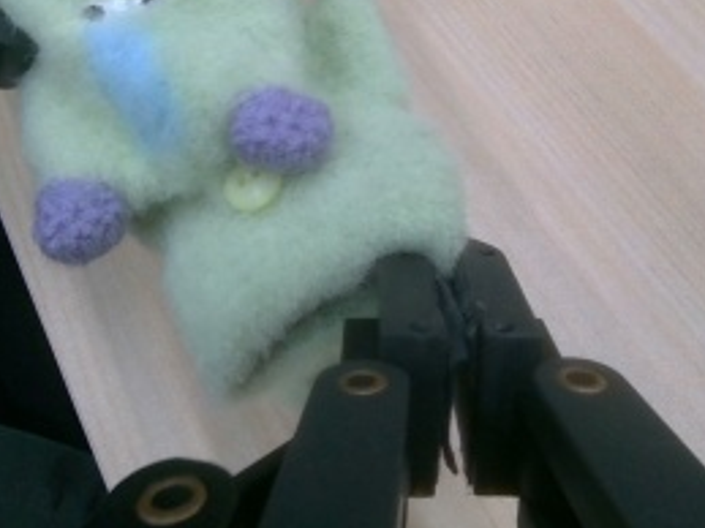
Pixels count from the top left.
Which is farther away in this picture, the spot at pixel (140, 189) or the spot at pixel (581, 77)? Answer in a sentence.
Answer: As for the spot at pixel (140, 189) and the spot at pixel (581, 77), the farther away is the spot at pixel (581, 77).
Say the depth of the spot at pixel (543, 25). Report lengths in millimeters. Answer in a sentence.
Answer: The z-distance from the camera to the spot at pixel (543, 25) is 174 mm.
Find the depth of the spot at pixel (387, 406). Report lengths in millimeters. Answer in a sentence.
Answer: Measured from the camera, the spot at pixel (387, 406) is 63 mm away.
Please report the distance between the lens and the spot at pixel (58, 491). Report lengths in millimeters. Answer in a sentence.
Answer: The estimated depth of the spot at pixel (58, 491) from the camera is 226 mm.
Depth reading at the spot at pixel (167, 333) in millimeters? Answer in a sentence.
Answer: Relative to the camera, the spot at pixel (167, 333) sits at a depth of 157 mm.
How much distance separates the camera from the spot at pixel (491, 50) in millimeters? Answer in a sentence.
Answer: Relative to the camera, the spot at pixel (491, 50) sits at a depth of 173 mm.
